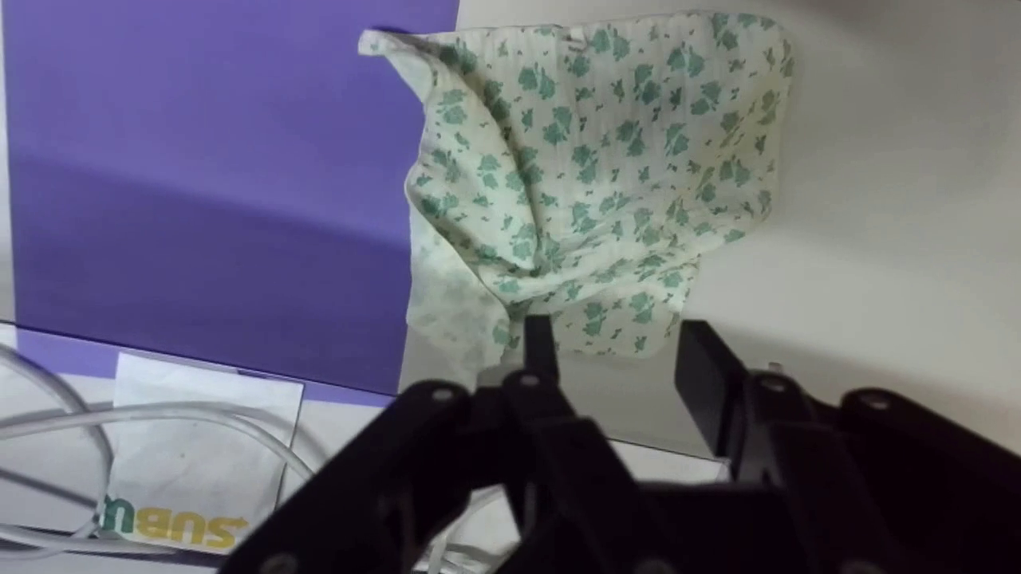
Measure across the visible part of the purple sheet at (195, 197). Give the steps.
True span ~ 25.0 cm
Edge pixels: (10, 197), (403, 197)
Apparent span = 403 - 10 = 393 px
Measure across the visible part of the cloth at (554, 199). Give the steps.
True span ~ 27.7 cm
Edge pixels: (409, 208), (778, 186)
Apparent span = sqrt((778 - 409)**2 + (208 - 186)**2) = 370 px
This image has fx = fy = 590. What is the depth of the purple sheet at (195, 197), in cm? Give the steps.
Depth = focal length * true span / apparent span = 590 * 25.0 / 393 = 37.5 cm
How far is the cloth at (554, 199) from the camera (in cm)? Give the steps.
Depth = focal length * true span / apparent span = 590 * 27.7 / 370 = 44.2 cm
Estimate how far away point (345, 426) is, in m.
0.458
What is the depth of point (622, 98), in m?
0.407
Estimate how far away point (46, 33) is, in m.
0.354
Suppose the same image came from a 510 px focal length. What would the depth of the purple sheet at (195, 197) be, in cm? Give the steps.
Depth = focal length * true span / apparent span = 510 * 25.0 / 393 = 32.4 cm
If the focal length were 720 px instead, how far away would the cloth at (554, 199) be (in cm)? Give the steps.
Depth = focal length * true span / apparent span = 720 * 27.7 / 370 = 53.9 cm
